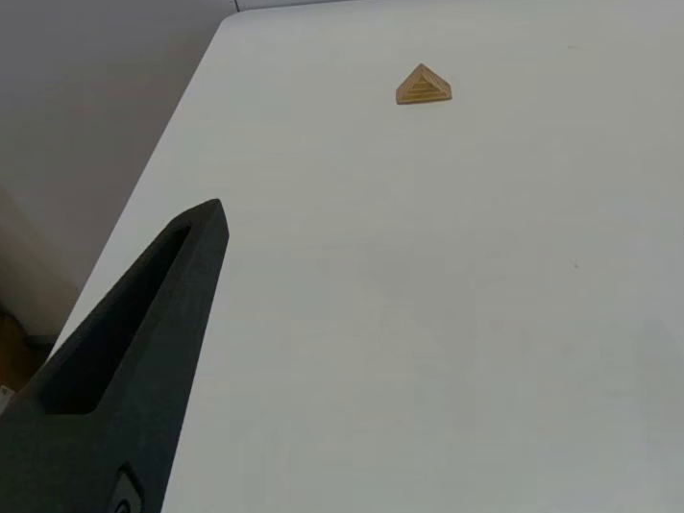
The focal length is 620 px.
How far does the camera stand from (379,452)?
0.31 m

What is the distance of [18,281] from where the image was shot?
1.24 metres

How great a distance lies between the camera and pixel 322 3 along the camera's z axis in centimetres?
70.8

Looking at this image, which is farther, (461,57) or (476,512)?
(461,57)

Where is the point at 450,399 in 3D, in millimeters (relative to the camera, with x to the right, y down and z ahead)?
(57, 75, 323)

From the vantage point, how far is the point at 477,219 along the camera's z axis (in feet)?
1.36

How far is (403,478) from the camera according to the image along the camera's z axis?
0.979 feet

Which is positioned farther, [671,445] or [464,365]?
[464,365]

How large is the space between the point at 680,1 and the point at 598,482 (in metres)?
0.53

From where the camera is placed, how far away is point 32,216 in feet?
3.30

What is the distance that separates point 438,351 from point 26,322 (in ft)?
3.95

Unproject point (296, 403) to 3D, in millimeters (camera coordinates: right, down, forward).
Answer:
(-23, 79, 340)

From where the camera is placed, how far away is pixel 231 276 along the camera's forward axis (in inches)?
16.49

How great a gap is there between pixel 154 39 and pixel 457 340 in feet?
1.94

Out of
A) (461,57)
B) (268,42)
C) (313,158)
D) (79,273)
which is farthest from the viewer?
(79,273)

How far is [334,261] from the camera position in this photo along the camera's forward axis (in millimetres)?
410

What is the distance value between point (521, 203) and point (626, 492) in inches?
8.12

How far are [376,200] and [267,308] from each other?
11.5 centimetres

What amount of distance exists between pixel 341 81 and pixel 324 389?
33.1 cm

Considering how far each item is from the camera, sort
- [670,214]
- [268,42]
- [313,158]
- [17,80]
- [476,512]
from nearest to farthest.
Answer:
[476,512] → [670,214] → [313,158] → [268,42] → [17,80]

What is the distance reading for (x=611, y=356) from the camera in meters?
0.32

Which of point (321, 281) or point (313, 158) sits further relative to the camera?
point (313, 158)

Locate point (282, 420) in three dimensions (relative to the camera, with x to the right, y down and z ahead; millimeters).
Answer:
(-30, 86, 335)
